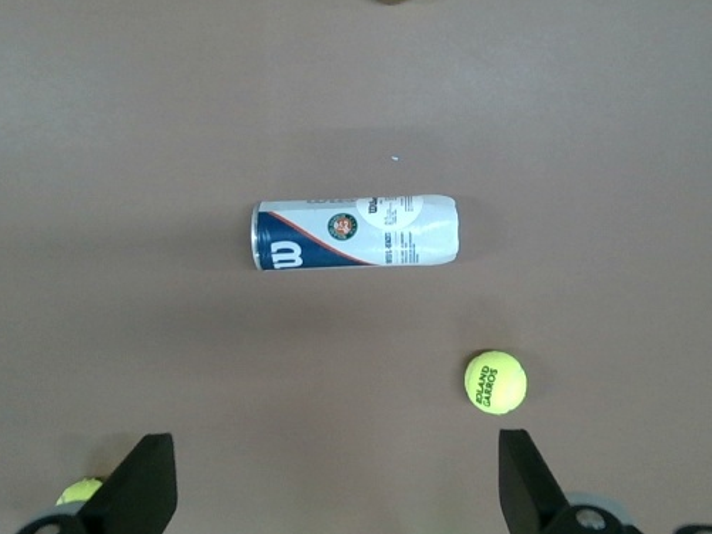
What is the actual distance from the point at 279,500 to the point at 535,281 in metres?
0.420

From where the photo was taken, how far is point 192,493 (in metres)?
0.718

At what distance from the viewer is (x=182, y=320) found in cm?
66.4

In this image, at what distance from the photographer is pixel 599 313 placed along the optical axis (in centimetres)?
63.1

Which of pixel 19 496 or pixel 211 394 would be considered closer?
pixel 211 394

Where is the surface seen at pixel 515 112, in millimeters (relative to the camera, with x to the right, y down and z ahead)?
(173, -168, 585)

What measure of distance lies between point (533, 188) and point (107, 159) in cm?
48.1

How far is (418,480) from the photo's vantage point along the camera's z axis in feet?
2.279

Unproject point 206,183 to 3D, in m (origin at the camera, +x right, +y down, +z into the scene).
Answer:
(-0.169, -0.095, 0.624)

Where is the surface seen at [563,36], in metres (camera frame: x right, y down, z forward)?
(0.221, -0.246, 0.563)

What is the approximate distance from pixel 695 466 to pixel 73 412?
77.2cm

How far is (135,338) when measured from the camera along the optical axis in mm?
673

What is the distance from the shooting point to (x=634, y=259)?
61.4 centimetres

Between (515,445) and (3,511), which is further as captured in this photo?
(3,511)

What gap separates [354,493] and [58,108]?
1.888ft

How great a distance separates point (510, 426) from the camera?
67.1 centimetres

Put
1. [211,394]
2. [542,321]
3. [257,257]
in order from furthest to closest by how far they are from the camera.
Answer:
[211,394], [542,321], [257,257]

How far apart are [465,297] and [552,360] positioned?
12.9 cm

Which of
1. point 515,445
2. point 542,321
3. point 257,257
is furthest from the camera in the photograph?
point 542,321

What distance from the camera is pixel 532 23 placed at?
1.845ft

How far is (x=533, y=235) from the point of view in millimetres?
615

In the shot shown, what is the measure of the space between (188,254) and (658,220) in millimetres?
537

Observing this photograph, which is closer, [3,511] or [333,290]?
[333,290]
